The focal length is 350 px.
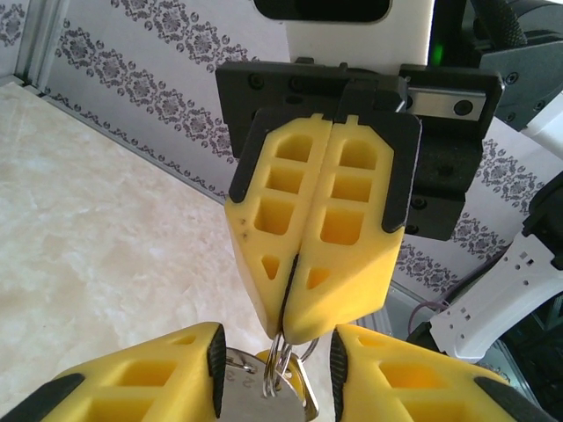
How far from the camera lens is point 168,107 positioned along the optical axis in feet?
2.139

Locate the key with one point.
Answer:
[297,392]

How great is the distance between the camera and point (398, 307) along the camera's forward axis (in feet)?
2.551

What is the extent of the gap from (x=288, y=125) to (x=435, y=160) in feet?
0.200

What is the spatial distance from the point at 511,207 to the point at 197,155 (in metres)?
0.665

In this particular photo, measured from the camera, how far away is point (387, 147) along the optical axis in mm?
100

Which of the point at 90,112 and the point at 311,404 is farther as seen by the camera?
the point at 90,112

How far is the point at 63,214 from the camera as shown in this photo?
1.426ft

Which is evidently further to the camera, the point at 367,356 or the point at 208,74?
the point at 208,74

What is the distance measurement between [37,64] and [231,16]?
35.6 centimetres

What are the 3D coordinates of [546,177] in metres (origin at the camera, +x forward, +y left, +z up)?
(0.683, -0.541, 0.073)

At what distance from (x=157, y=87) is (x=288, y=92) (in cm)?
58.2

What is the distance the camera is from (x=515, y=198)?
2.327 feet

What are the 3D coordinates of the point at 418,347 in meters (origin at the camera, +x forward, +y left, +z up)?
(0.075, -0.031, -0.029)

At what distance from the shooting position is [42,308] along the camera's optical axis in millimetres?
344

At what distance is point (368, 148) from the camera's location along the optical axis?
0.102 m

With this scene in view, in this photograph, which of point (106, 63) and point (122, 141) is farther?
point (122, 141)

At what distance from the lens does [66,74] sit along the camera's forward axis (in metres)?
0.628
